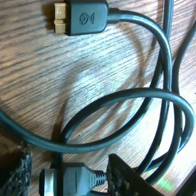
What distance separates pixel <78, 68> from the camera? It's 98 millimeters away.
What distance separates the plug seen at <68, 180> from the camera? It's 91 millimeters away.
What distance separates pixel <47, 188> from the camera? It's 85 millimeters away.
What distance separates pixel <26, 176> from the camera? It's 81 millimeters away.
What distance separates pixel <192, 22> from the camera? It's 174 millimeters away.
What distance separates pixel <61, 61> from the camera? It's 89 millimeters away.
